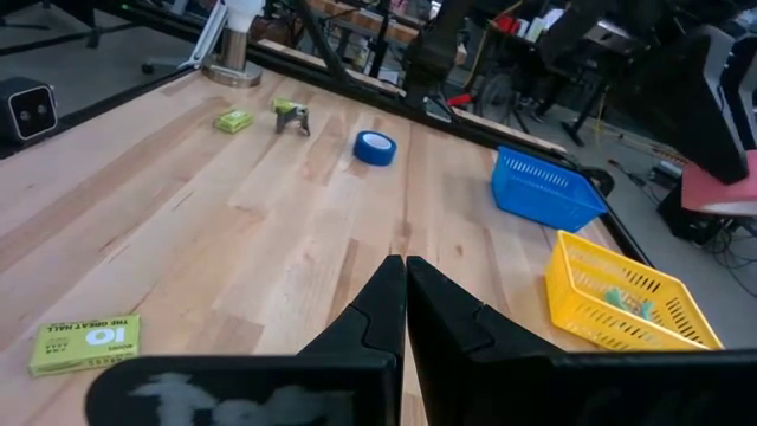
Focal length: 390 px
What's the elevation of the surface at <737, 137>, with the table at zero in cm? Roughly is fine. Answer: Approximately 23 cm
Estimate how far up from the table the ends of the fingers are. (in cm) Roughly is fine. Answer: Approximately 18 cm
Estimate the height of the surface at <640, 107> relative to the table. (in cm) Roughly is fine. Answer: Approximately 22 cm
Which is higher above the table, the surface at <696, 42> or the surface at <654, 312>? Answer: The surface at <696, 42>
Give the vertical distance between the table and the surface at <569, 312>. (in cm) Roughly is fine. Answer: Approximately 3 cm
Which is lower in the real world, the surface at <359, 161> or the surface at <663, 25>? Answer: The surface at <359, 161>
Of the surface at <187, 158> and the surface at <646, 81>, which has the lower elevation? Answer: The surface at <187, 158>
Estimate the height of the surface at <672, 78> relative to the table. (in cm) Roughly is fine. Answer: Approximately 24 cm
